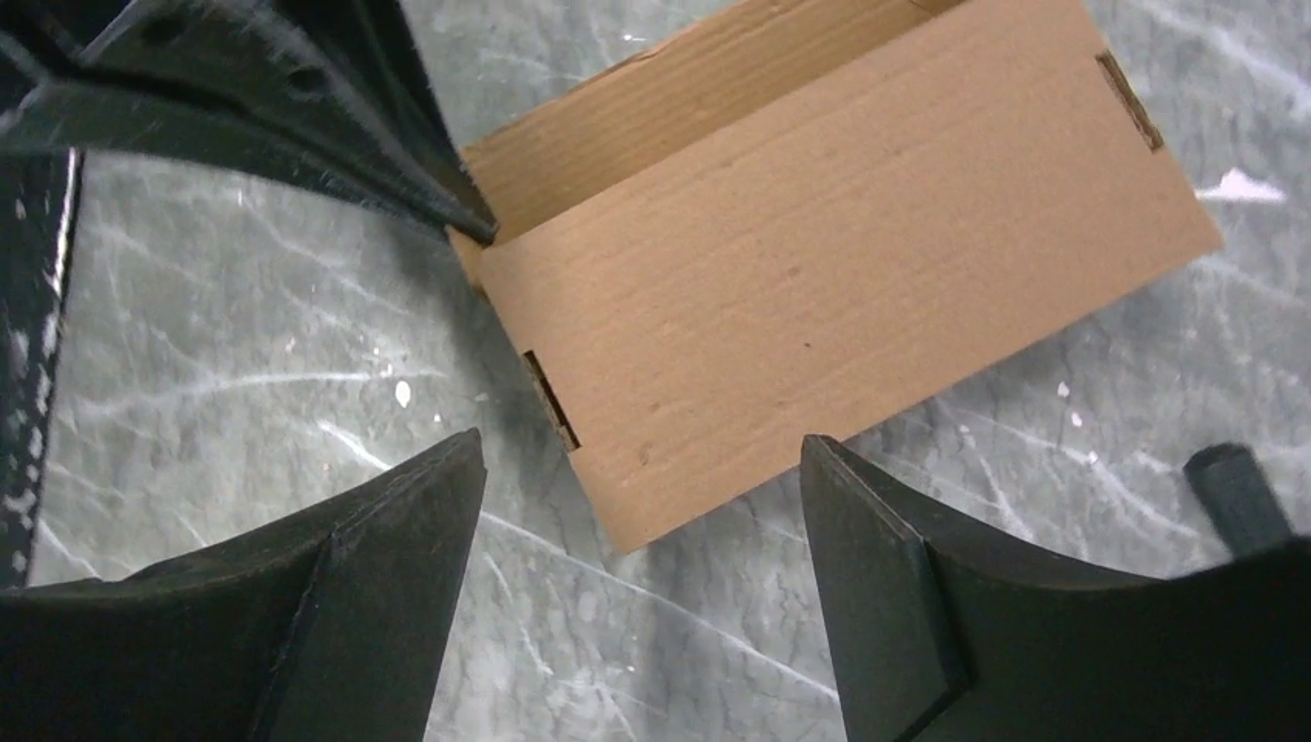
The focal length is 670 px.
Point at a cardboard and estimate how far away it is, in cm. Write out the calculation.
Location: (784, 251)
Edges: (526, 360), (1111, 56)
Size in pixels = sqrt((1111 - 526)^2 + (360 - 56)^2) = 659 px
Real size ≈ 18.1 cm
Distance = focal length * real size / size in pixels = 670 * 18.1 / 659 = 18.4 cm
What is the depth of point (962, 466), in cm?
22.4
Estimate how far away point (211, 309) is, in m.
0.245
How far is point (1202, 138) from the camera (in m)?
0.227
